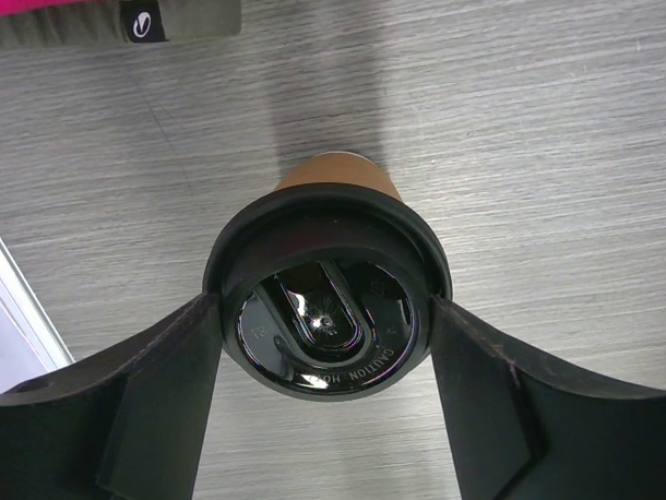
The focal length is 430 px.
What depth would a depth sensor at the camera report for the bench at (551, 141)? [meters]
0.218 metres.

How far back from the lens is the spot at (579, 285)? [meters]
0.264 metres.

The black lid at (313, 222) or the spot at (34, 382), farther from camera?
The black lid at (313, 222).

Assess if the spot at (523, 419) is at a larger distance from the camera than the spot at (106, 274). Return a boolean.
False

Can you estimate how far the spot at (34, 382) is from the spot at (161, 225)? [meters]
0.179 metres.

